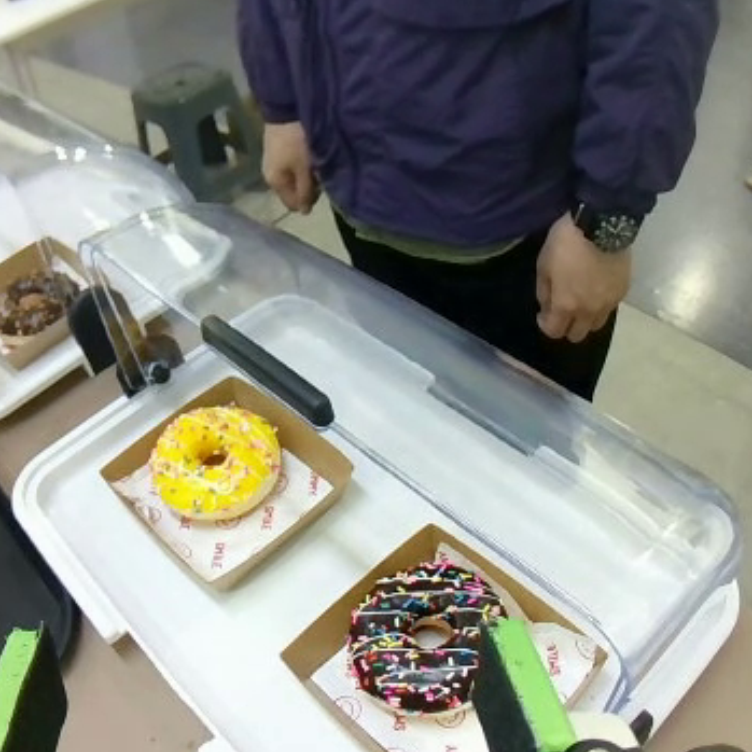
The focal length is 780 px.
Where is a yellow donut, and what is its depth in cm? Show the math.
Location: (218, 460)
Edge pixels: (151, 464), (281, 464)
Apparent span = 281 - 151 = 130 px
Physical span ~ 9.3 cm
Distance from the camera = focal length * physical span / apparent span = 780 * 9.3 / 130 = 55.8 cm
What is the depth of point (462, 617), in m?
0.43
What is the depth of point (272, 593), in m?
0.50
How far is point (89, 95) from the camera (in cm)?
311.5
